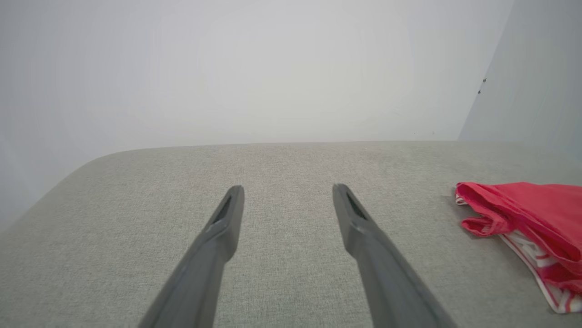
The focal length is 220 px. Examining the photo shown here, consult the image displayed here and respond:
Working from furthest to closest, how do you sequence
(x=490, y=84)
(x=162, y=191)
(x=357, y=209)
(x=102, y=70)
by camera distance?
(x=490, y=84)
(x=102, y=70)
(x=162, y=191)
(x=357, y=209)

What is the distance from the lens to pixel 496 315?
0.19m

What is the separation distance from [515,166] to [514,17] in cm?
48.2

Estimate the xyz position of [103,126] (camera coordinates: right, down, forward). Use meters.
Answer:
(-0.475, -0.075, 0.567)

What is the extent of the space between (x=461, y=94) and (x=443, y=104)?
0.06 metres

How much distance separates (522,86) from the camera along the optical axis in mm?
685

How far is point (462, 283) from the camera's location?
0.702 ft

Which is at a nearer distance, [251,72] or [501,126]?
[251,72]

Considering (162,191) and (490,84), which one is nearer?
(162,191)

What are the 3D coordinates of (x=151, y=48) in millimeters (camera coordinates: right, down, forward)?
(-312, -244, 504)

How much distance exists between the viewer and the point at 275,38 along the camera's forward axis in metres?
0.53

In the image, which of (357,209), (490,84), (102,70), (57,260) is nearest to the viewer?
(357,209)

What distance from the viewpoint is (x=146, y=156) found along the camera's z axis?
44.2 cm

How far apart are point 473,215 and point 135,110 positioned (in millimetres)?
710

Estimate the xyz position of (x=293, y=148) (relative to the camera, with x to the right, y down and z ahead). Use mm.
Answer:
(7, -16, 464)

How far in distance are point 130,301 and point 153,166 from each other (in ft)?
0.83

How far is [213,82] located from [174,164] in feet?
0.82

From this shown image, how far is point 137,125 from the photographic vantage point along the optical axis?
0.58m

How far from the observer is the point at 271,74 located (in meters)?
0.57

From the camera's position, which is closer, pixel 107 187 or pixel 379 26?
pixel 107 187

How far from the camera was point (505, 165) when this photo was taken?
41.5cm

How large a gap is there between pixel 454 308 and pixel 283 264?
0.16m

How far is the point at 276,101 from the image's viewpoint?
60.7 cm
